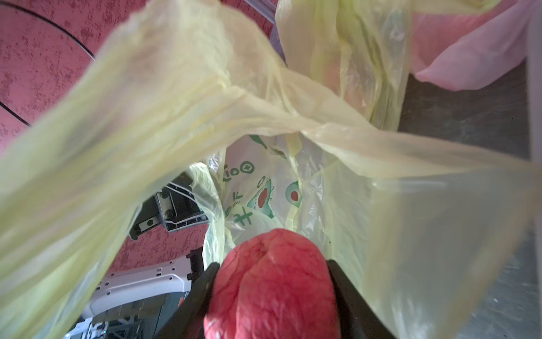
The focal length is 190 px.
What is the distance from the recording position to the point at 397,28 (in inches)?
7.08

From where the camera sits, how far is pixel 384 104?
0.723ft

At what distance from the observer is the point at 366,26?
7.71 inches

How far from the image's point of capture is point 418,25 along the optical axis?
19.0cm

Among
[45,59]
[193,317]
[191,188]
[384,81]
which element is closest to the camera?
[193,317]

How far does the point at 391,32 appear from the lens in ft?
0.60

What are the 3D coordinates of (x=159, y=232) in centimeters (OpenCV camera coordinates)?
(-40.8, 23.3, 71.5)

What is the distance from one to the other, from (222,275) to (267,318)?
26mm

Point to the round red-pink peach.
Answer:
(272, 288)

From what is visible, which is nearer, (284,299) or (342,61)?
(284,299)

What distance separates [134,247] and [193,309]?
800 mm

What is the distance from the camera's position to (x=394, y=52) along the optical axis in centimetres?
19.1

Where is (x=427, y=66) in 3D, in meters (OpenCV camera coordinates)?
(0.168, -0.098, 0.199)

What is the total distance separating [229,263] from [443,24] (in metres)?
0.27

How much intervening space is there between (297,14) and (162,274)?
0.51m

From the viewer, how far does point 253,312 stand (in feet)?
0.21

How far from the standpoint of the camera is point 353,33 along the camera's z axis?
205mm

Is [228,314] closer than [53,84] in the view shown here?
Yes
